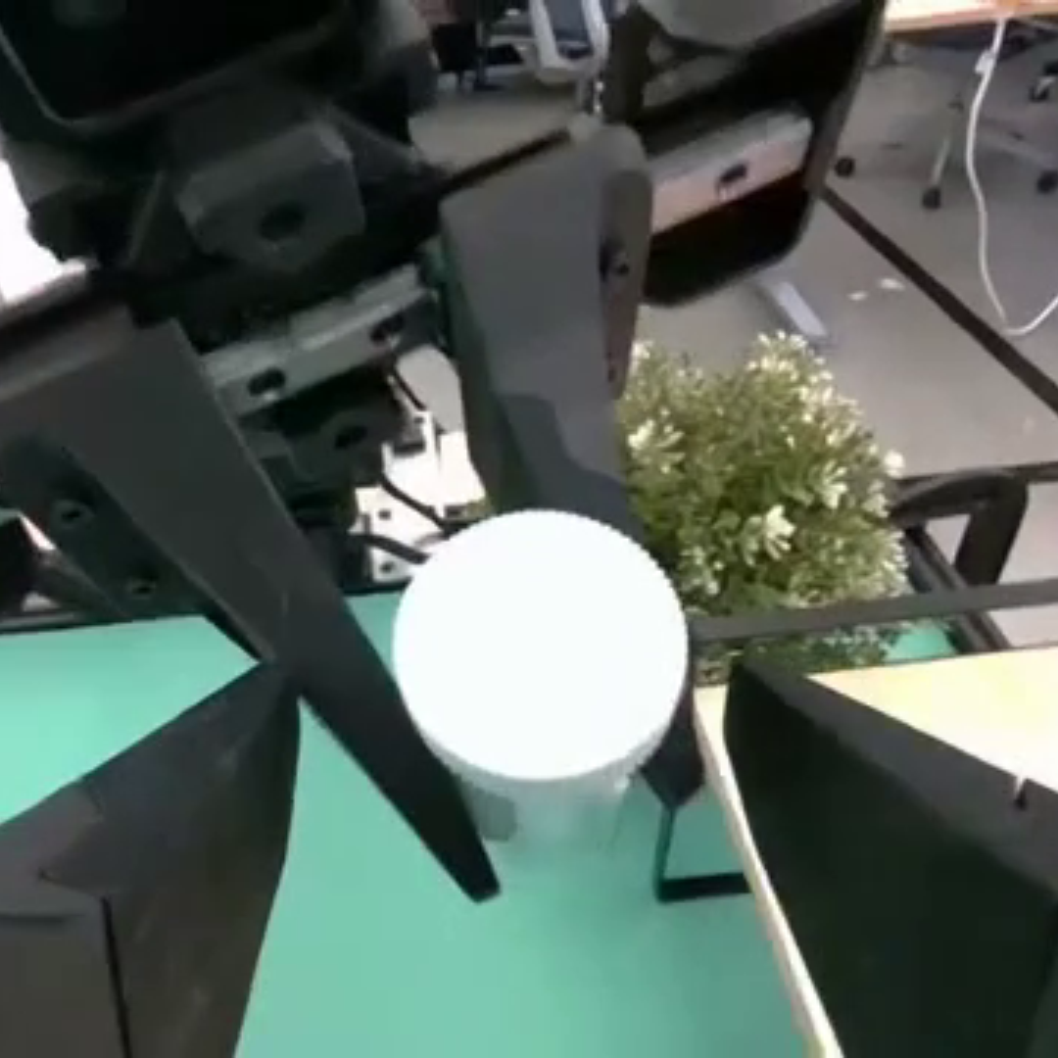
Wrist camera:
the white cap width - 2.8 centimetres
the white cap depth from viewpoint - 9.3 centimetres
